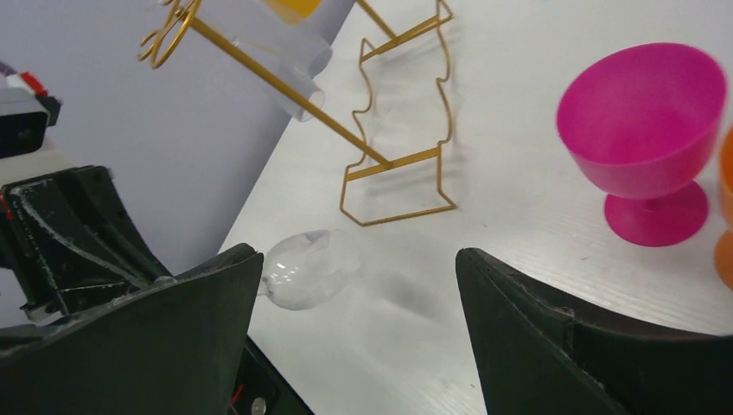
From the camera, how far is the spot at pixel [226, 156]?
77.6 centimeters
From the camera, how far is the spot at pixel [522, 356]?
8.8 centimeters
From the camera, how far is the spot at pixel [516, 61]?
48.6 centimeters
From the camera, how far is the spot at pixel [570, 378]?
6.8 centimeters
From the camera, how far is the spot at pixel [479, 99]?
50.0 centimeters
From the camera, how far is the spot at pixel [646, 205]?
33.2 centimeters
